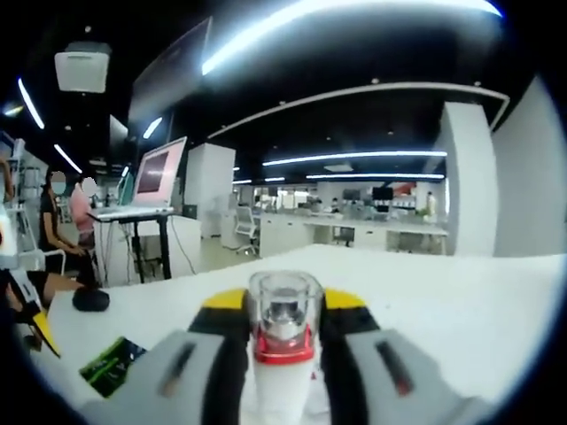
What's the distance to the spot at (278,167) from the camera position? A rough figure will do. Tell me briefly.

The z-distance from the camera to the spot at (278,167) is 5.1 m.

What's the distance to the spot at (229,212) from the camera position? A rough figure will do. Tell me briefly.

The z-distance from the camera to the spot at (229,212) is 3.7 m.

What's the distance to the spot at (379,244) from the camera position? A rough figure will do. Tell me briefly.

The z-distance from the camera to the spot at (379,244) is 2.0 m.

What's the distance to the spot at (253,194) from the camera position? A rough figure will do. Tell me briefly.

The z-distance from the camera to the spot at (253,194) is 5.2 m.

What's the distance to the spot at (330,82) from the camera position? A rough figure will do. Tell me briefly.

The z-distance from the camera to the spot at (330,82) is 2.1 m.

